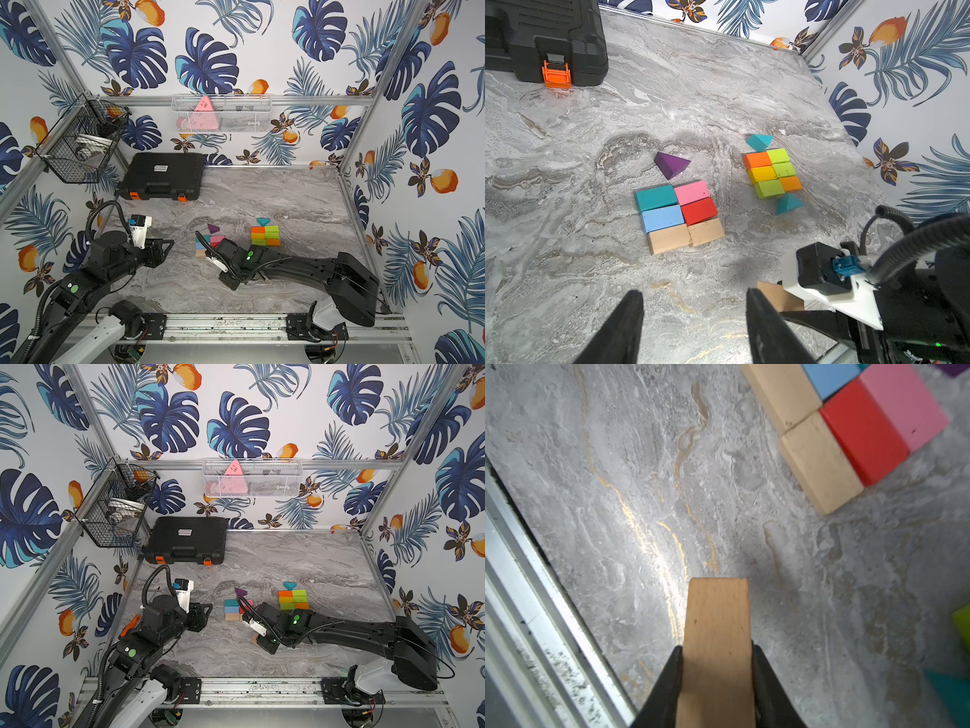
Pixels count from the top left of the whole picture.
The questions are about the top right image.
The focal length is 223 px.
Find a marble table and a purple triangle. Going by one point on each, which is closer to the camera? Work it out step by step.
Marble table: pixel (485, 160), depth ~ 28.3 cm
Purple triangle: pixel (672, 164), depth ~ 37.5 cm
Depths: 28.3 < 37.5
Answer: marble table
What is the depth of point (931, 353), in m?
0.19
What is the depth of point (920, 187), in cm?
59.2
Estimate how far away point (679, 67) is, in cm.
50.5
